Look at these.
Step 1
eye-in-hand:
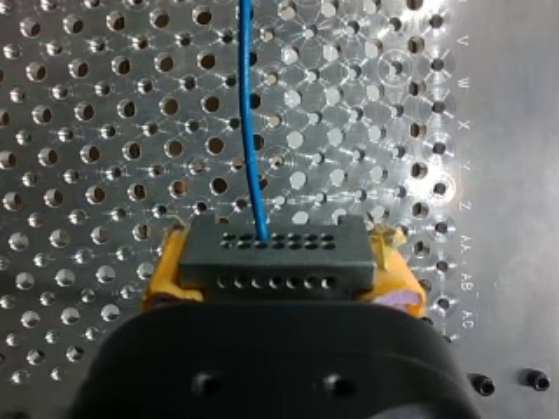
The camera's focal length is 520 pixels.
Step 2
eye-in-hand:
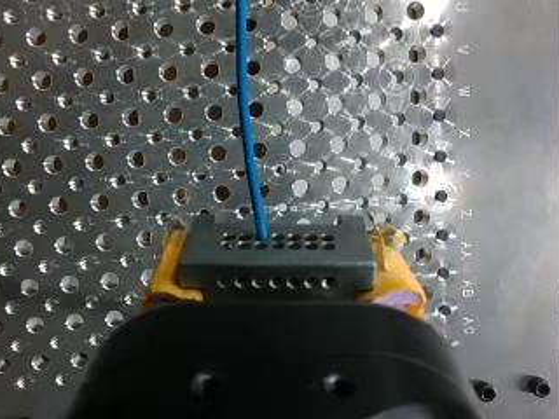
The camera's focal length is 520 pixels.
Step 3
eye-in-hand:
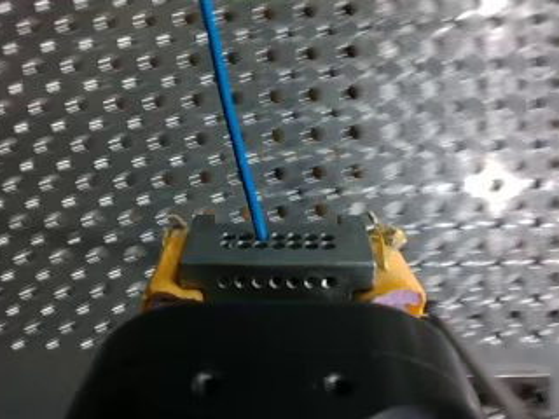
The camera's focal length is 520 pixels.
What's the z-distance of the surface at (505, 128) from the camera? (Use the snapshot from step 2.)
260 mm.
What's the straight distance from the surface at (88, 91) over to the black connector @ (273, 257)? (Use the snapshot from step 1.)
172 mm.
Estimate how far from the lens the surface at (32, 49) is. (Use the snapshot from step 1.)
244 mm.
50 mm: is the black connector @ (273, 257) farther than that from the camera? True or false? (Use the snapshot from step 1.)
True.
